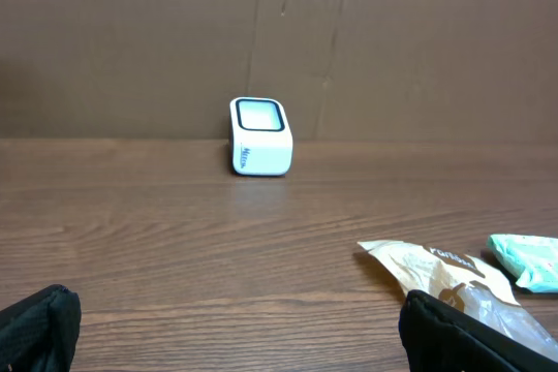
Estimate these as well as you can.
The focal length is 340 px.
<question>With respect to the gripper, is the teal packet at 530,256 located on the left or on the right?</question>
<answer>Looks like right.</answer>
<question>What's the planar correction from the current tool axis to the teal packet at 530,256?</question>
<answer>Move the gripper 32 cm to the right and 15 cm down.</answer>
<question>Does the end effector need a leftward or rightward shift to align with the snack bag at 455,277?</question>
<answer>That's right.</answer>
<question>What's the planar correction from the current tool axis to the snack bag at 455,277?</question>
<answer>In the tool frame, pointing the fingers straight at the snack bag at 455,277 calls for a shift of 19 cm to the right and 13 cm down.</answer>
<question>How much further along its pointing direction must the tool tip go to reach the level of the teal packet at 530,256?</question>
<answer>Close to 22 cm.</answer>
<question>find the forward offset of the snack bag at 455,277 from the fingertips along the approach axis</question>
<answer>16 cm from the fingertips.</answer>
